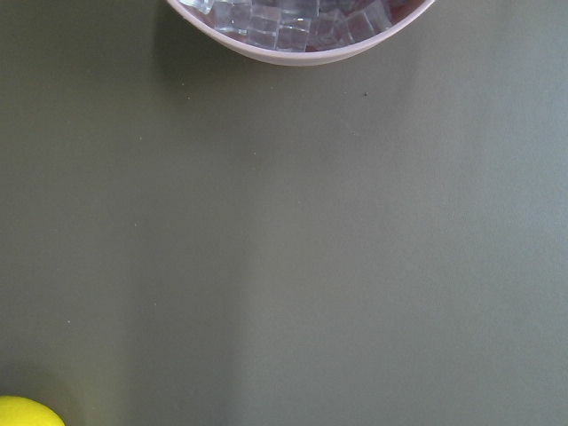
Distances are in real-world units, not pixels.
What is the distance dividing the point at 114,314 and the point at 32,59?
0.212 m

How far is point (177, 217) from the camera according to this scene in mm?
325

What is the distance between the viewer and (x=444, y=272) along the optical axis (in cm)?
32.2

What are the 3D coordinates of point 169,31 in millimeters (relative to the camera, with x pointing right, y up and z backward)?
(-89, 140, -318)

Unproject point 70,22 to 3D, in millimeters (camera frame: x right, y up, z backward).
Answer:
(-168, 148, -319)

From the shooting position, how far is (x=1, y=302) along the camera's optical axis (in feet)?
1.082

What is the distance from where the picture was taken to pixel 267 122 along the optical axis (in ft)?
1.051

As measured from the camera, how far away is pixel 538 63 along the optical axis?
0.315 meters

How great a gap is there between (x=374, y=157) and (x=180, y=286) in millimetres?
183

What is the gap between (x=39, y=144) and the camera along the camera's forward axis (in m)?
0.324

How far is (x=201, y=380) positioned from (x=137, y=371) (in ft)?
0.171

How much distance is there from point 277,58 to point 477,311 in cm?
24.5

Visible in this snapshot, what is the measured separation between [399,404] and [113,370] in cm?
23.2

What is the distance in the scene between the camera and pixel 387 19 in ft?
0.820

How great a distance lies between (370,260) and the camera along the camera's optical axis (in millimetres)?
323

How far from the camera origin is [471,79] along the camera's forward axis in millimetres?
316

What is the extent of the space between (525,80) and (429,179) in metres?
0.106

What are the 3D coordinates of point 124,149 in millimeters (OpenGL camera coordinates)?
(-126, 49, -323)
